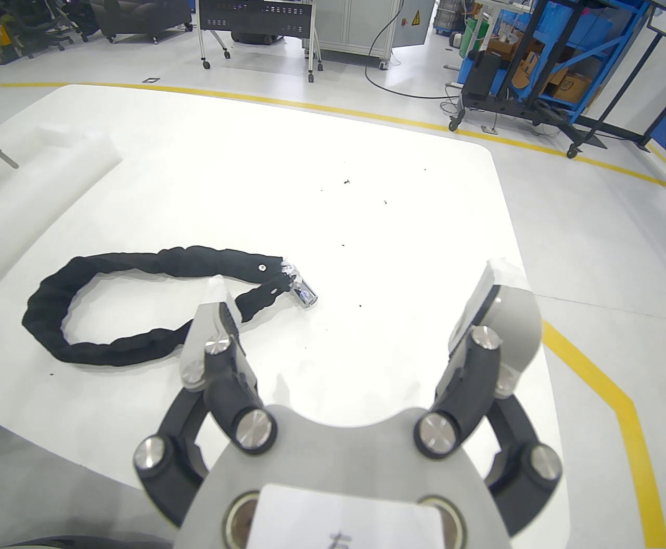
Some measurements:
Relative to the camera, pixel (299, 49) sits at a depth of 305 centimetres.
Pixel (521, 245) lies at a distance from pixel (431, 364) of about 130 centimetres.
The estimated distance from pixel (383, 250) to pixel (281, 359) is 18 centimetres.
